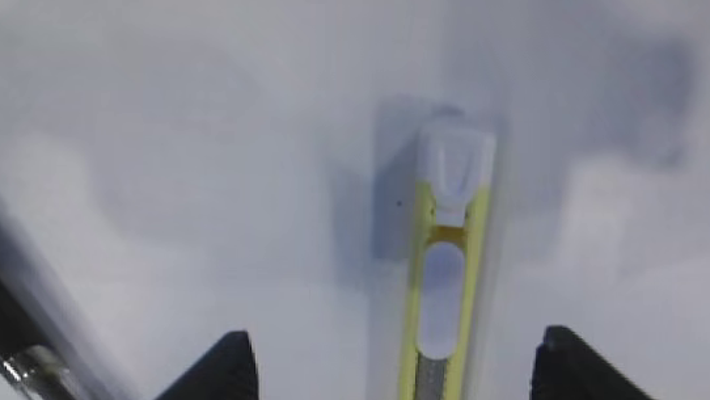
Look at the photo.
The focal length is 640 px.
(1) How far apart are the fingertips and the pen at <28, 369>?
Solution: Looks like 91 mm.
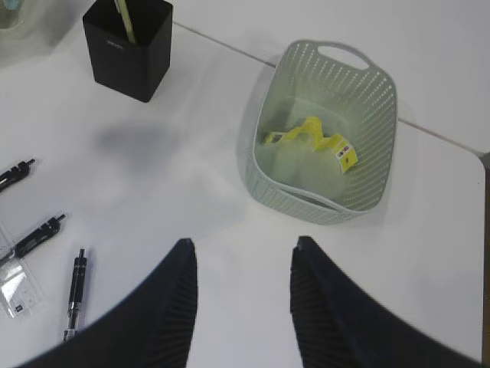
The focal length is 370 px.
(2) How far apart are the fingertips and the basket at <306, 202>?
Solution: Looks like 270 mm.
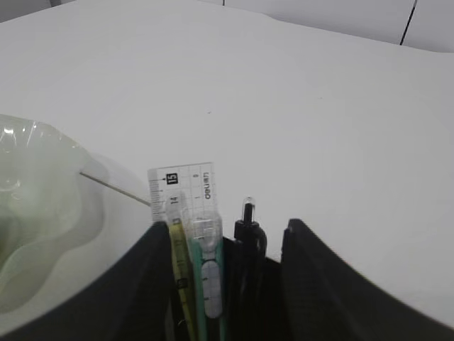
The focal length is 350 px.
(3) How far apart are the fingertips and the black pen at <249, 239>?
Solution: Looks like 48 mm.
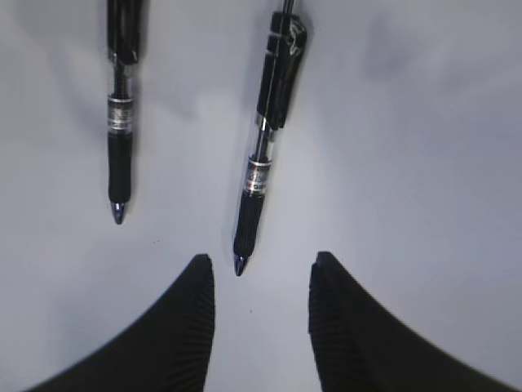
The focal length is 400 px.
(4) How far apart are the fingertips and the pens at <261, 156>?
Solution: Looks like 77 mm.
